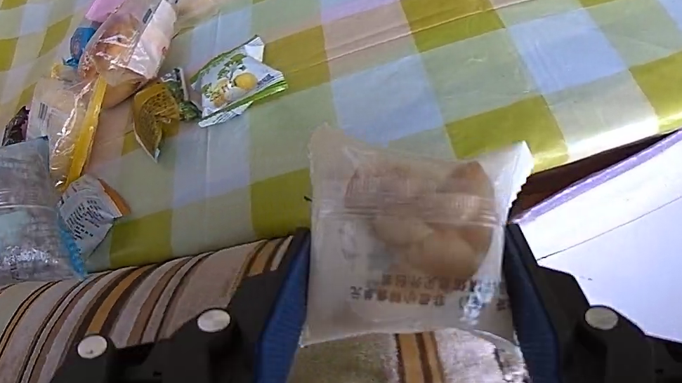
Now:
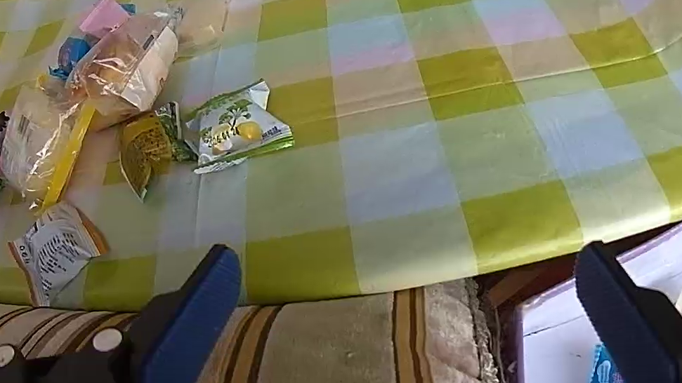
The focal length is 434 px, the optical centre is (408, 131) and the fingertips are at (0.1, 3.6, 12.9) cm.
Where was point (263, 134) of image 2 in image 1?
[258, 82]
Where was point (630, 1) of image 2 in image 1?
out of view
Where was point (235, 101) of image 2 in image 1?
[232, 57]
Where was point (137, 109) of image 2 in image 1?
[143, 77]
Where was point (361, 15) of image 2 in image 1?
out of view
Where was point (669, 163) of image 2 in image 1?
[654, 75]
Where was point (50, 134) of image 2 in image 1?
[67, 114]
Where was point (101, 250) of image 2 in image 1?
[123, 212]
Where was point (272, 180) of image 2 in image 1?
[272, 124]
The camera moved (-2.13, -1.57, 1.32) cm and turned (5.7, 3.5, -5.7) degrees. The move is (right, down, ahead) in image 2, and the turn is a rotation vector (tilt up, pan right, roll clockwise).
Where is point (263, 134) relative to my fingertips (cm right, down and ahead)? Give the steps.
In image 1: (258, 82)
Lens distortion: small
Without the rotation = (258, 82) rotated by (-5.7, -3.5, 5.7) degrees = (233, 109)
Disparity in x = 233 - 263 = -30 px
Pixels from centre = 233 - 408 = -175 px
Depth = (focal length * move right - pixels from centre * move ahead) / disparity = (434 * (-2.13) - (-175) * 1.32) / (-30) = (-924.42 - (-231)) / (-30) = -693.42 / (-30) = 23.1 cm
Right of the camera ~ -8.0 cm
Down from the camera ~ 0.2 cm
From the fingertips = (right, down, depth) - fingertips = (-8.0, 0.2, 23.1) - (0.1, 3.6, 12.9) = (-8.1, -3.4, 10.2) cm
Would the fingertips close on that exact spot? no
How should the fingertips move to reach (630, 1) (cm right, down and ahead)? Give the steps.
In image 1: out of view, so can't triangulate
Estimated depth ~ 29.1 cm
Right of the camera ~ 17.0 cm
Down from the camera ~ -9.9 cm
From the fingertips = (right, down, depth) - fingertips = (17.0, -9.9, 29.1) - (0.1, 3.6, 12.9) = (16.9, -13.5, 16.2) cm
Would the fingertips close on that exact spot? no
